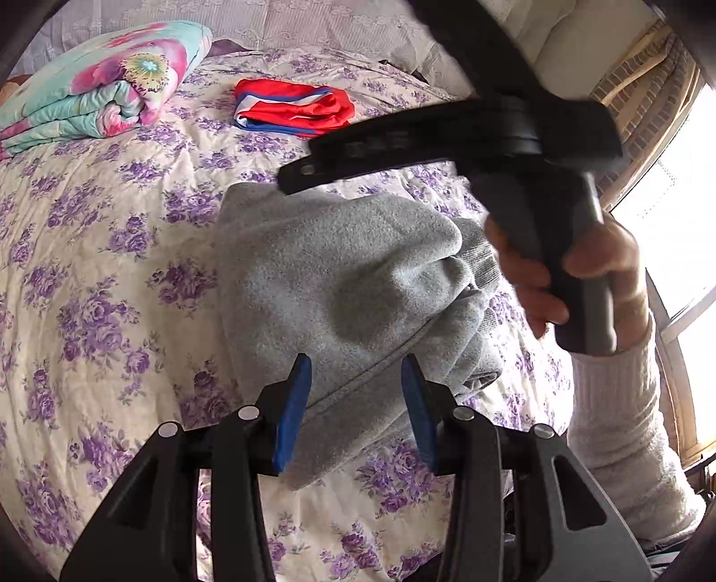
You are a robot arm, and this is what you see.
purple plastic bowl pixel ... Purple plastic bowl not visible.
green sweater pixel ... Green sweater not visible.
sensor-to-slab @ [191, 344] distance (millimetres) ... No slab visible.
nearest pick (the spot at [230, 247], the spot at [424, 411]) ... spot at [424, 411]
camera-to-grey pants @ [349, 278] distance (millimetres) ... 186
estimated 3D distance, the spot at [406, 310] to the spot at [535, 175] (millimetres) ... 124
